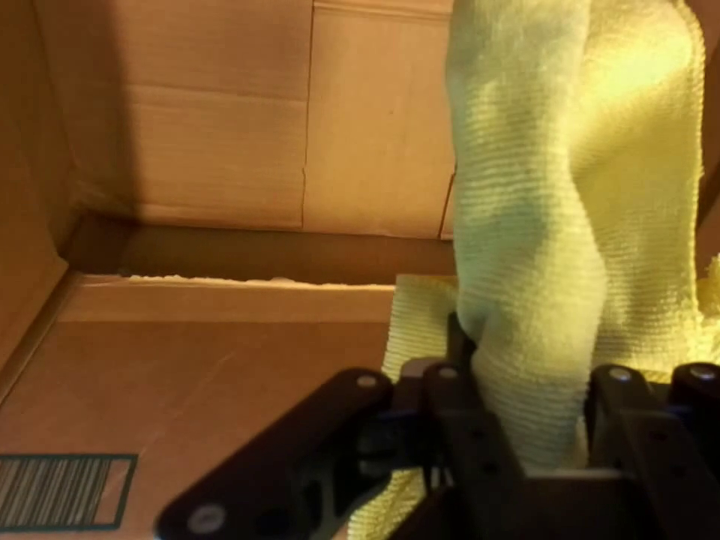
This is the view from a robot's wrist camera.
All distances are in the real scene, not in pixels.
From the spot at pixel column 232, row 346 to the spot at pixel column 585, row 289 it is 0.281 m.
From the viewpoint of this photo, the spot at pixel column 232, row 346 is 0.363 m away.
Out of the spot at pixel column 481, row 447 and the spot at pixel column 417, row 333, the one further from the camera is the spot at pixel column 417, row 333.
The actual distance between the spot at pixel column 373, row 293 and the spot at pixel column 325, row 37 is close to 0.184 m.
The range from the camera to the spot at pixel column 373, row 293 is 0.417 m.
